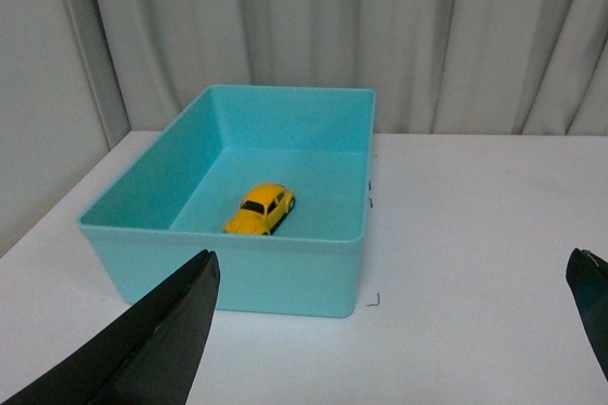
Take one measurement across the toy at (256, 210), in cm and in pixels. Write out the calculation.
Physical span ≈ 4.8 cm
Endpoints: (242, 200), (278, 225)
Span in the image = sqrt((278 - 242)^2 + (225 - 200)^2) = 44 px
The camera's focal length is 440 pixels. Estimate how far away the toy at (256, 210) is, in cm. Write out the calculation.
Depth = focal length * physical span / span in the image = 440 * 4.8 / 44 = 48.0 cm
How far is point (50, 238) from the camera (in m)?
0.49
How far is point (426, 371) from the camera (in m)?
0.36
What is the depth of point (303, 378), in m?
0.35
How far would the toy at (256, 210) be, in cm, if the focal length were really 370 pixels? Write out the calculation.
Depth = focal length * physical span / span in the image = 370 * 4.8 / 44 = 40.4 cm
